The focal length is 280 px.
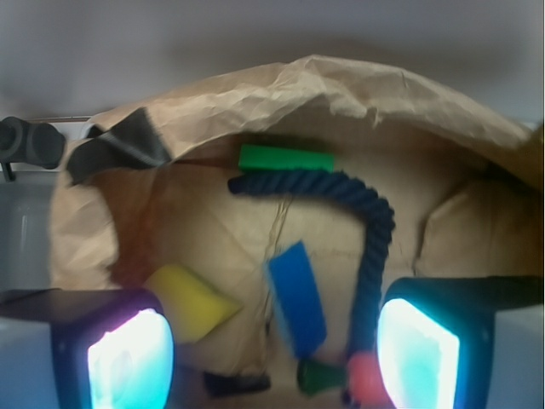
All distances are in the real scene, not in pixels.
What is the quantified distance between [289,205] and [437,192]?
0.346ft

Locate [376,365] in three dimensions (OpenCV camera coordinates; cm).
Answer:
(7.2, 9.6, 16.6)

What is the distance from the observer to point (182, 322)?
17.9 centimetres

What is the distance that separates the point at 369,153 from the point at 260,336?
150 millimetres

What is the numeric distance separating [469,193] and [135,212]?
9.16 inches

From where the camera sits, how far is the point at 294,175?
6.70 inches

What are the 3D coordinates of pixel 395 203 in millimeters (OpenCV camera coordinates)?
(98, -4, 199)

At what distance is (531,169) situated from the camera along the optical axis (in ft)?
0.399

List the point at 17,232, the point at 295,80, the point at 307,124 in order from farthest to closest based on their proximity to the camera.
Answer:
the point at 17,232 → the point at 307,124 → the point at 295,80

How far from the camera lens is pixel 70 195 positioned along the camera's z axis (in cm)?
10.0

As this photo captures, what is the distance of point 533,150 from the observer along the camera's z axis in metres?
0.104

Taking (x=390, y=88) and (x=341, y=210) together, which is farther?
(x=341, y=210)

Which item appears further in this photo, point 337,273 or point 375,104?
point 337,273

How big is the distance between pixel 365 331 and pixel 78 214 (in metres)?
0.186

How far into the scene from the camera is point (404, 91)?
0.106 meters

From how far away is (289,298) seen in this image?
7.11 inches

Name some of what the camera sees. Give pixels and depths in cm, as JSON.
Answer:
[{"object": "green sponge", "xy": [286, 158], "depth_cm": 18.1}]

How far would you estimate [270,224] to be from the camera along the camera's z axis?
209mm
